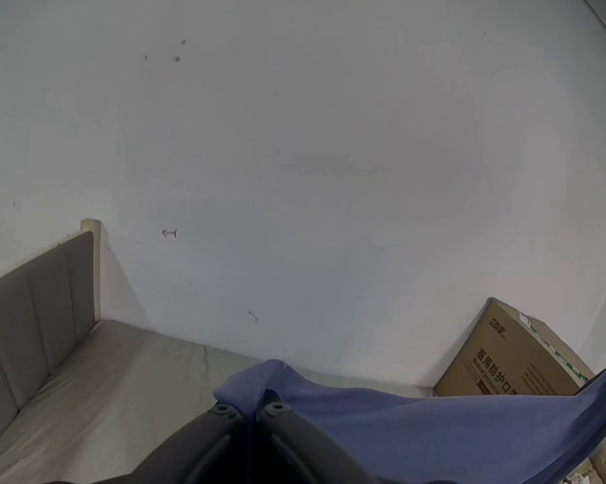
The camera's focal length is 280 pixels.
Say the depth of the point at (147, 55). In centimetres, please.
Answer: 64.1 cm.
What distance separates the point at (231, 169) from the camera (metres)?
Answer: 0.773 m.
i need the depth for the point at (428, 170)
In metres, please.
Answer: 0.825 m.
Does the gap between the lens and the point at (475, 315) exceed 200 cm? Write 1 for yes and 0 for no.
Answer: 0
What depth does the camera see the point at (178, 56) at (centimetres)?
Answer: 65.9 cm.
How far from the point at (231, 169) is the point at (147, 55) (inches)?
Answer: 18.5 in.
